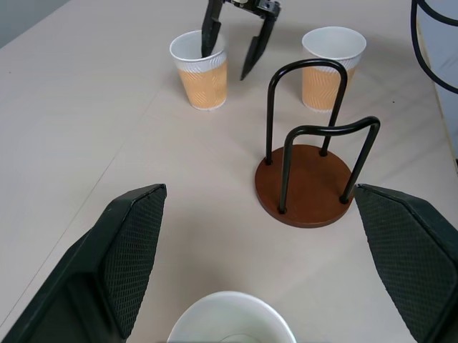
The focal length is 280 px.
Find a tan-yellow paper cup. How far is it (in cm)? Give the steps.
Location: (204, 75)
Endpoints: (191, 32), (220, 105)
Size in the image = √((220 - 191)² + (105 - 32)²) = 79 px
Real size ≈ 10.2 cm
Depth = focal length · real size / size in the image = 280 · 10.2 / 79 = 36.2 cm
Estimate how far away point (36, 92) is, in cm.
47.1
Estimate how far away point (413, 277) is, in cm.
7.1
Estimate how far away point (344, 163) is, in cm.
31.0
